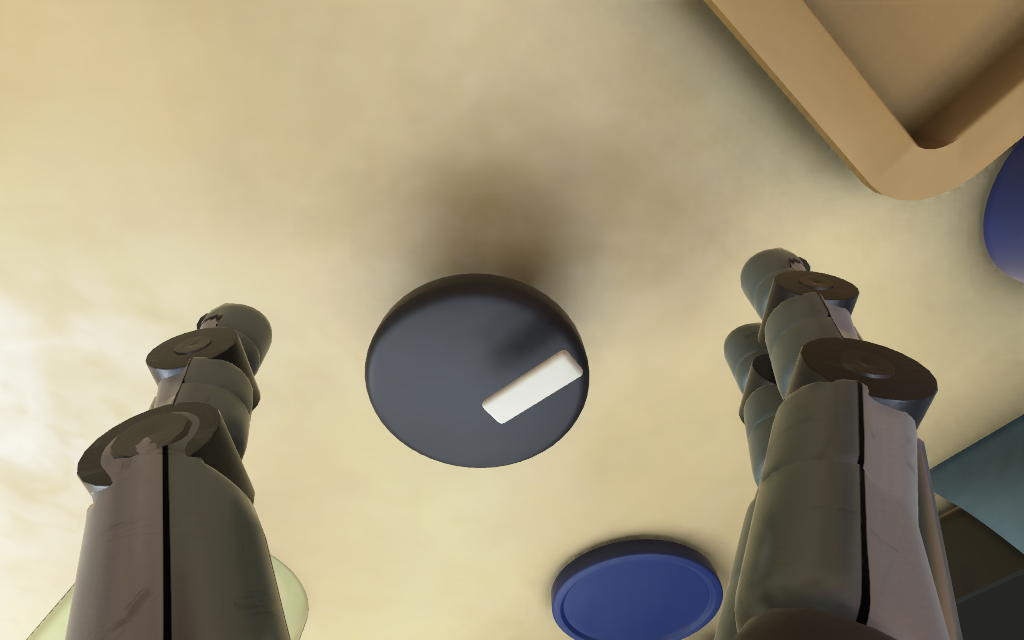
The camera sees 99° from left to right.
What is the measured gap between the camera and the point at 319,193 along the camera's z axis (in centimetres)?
15.6

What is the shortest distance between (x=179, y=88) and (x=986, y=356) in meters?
0.326

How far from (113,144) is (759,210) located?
223mm

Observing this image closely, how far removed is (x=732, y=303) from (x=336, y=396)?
0.569ft

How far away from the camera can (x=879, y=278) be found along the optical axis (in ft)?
0.569

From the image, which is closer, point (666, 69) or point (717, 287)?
point (666, 69)

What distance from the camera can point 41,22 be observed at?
132 mm

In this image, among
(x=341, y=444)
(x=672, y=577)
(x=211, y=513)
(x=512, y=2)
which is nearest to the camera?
(x=211, y=513)

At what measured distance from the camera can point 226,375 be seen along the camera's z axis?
9.6cm

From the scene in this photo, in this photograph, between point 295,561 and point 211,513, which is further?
point 295,561

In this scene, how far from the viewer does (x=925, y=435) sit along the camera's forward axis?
0.699ft

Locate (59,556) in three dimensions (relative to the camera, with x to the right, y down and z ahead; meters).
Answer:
(-0.257, 0.134, 0.252)

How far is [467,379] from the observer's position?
0.134 m

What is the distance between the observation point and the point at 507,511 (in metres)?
0.237

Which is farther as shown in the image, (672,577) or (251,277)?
(672,577)

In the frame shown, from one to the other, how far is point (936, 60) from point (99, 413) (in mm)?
347

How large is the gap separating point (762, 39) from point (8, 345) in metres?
0.296

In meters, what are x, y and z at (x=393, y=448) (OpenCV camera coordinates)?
(-0.057, 0.062, 0.214)

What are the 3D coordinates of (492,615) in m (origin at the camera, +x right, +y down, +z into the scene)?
(-0.013, 0.189, 0.284)

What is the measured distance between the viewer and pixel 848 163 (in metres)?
0.134

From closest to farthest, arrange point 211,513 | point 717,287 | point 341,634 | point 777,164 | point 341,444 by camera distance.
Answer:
1. point 211,513
2. point 777,164
3. point 717,287
4. point 341,444
5. point 341,634

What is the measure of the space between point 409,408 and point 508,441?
3.4 centimetres

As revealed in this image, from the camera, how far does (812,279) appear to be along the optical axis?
0.324ft
